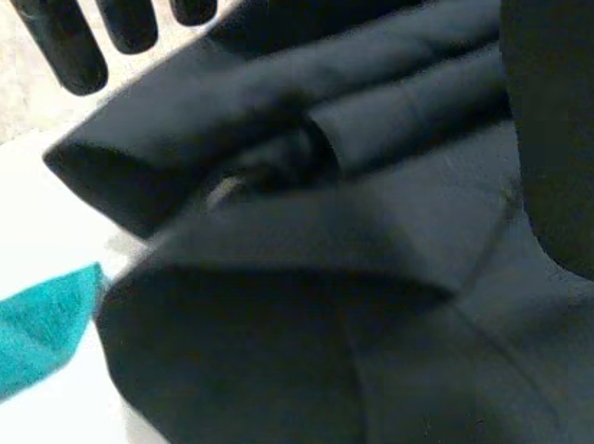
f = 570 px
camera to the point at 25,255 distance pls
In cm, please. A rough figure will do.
It's 31 centimetres away.
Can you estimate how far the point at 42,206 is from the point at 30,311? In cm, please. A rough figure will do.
Roughly 15 centimetres in a straight line.
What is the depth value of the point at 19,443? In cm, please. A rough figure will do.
I'd say 18 centimetres.
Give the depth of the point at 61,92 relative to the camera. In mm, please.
Close to 578 millimetres.
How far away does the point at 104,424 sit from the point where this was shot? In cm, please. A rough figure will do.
It's roughly 18 centimetres from the lens.
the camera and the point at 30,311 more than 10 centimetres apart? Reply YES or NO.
YES
